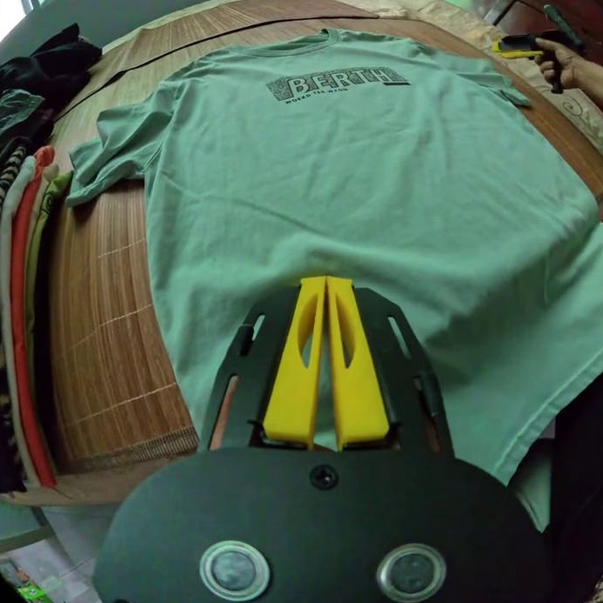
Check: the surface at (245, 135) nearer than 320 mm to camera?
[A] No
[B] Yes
B
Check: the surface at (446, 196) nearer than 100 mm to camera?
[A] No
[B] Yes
A
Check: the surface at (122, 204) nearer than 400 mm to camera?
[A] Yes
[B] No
A
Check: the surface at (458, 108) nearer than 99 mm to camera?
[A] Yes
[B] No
B
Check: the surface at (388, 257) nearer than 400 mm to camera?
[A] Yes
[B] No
A
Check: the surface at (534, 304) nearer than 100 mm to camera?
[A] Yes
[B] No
B
